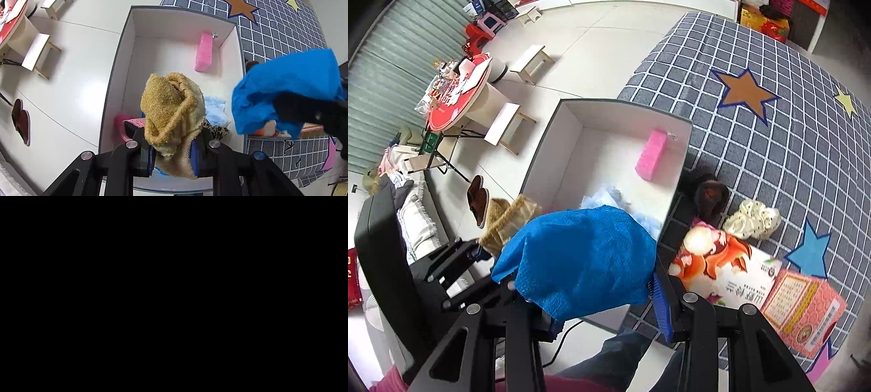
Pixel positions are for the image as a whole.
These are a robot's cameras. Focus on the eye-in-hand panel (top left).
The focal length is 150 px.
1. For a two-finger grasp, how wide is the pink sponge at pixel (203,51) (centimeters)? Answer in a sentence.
A grasp on the pink sponge at pixel (203,51) requires a jaw opening of about 3.3 cm.
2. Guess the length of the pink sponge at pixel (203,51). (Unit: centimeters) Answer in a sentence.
The true length of the pink sponge at pixel (203,51), not its pixel size, is 8.7 cm.
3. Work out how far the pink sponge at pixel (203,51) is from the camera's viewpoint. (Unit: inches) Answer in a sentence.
The camera sees the pink sponge at pixel (203,51) at a depth of 11.4 in.
